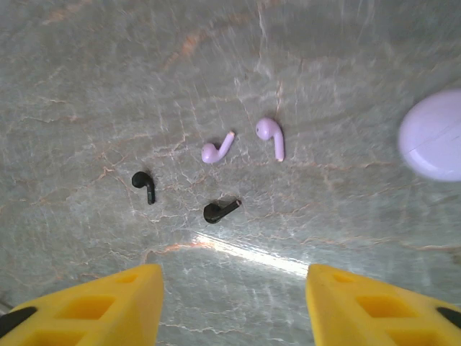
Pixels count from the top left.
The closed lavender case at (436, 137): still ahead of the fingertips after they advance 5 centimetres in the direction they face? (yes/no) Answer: yes
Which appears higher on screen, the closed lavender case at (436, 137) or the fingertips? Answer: the closed lavender case at (436, 137)
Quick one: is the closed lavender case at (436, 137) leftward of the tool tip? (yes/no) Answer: no
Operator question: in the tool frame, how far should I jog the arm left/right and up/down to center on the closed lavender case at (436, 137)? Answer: 10.8 centimetres right; 2.3 centimetres up
